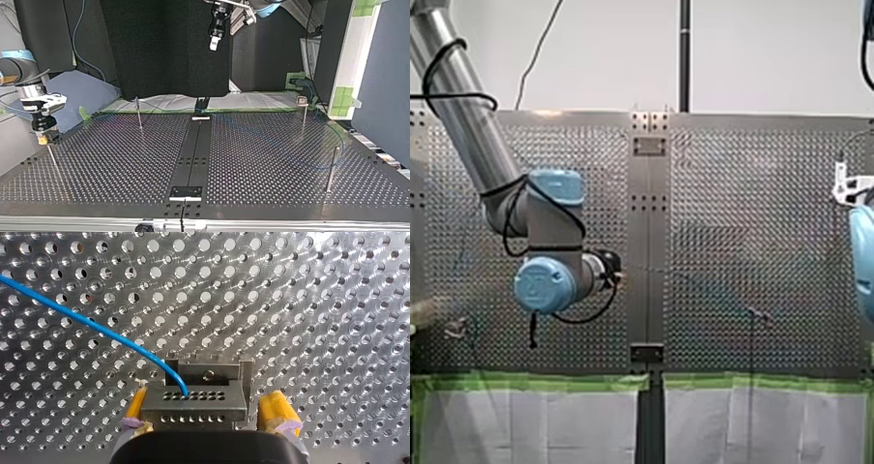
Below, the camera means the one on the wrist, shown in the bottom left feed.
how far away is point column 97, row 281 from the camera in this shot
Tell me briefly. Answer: Estimated at 23.8 centimeters.
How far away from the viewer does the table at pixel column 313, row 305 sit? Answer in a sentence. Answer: It's 24.6 centimeters away.
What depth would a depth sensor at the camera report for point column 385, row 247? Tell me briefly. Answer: Roughly 23.0 centimeters.
